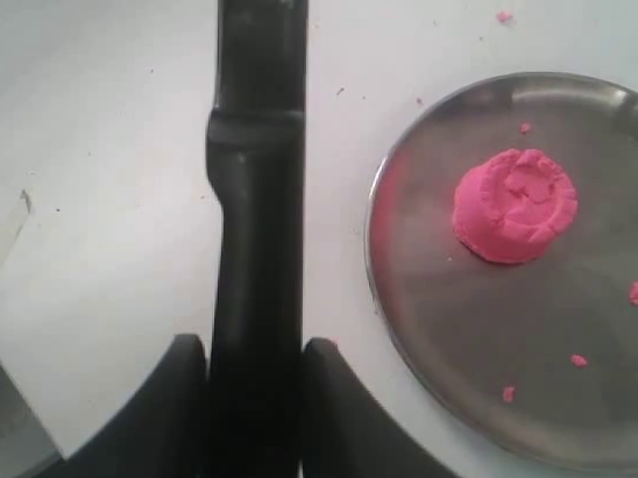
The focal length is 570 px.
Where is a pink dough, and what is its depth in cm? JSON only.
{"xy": [512, 206], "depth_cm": 36.7}
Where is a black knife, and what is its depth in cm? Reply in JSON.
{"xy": [257, 232], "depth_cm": 11.1}
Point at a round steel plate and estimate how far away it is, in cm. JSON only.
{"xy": [452, 349], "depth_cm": 35.7}
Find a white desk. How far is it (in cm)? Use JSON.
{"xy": [101, 173], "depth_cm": 43.0}
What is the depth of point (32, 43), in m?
0.479
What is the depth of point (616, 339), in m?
0.358
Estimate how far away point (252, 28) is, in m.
0.120
